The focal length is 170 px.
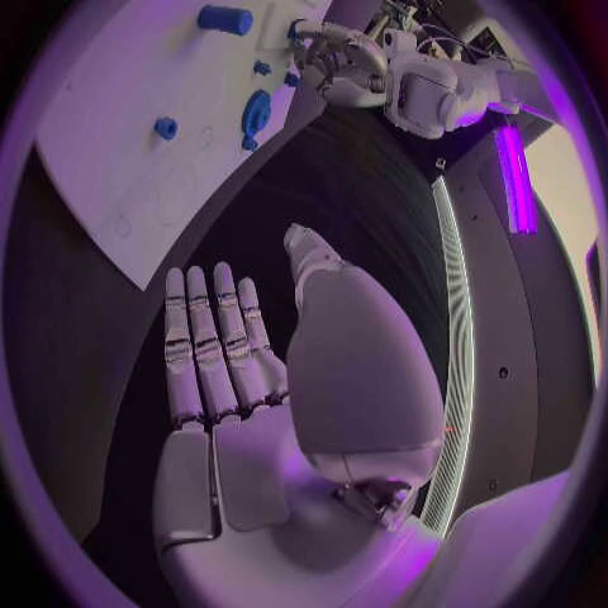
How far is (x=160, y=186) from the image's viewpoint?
0.12m

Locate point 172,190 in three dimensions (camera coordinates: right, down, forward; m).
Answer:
(-0.141, -0.101, 0.144)

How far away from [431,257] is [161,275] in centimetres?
164.7

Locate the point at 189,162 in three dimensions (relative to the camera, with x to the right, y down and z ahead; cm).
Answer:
(-12.4, -12.8, 14.5)

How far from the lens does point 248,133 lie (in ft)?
0.66

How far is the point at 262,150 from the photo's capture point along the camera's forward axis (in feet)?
1.06

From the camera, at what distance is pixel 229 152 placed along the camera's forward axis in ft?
0.68

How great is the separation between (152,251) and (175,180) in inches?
2.81

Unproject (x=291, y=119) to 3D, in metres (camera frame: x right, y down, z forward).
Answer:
(-0.018, -0.390, 0.352)

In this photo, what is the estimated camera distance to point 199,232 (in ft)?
0.90

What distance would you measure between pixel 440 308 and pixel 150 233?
5.113 ft

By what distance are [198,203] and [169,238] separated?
0.200ft

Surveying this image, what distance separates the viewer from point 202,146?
14.8 centimetres

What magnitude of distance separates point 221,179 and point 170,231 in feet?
0.36

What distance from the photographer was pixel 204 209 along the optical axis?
10.00 inches

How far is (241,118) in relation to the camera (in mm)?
178

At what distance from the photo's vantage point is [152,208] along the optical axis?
0.413ft
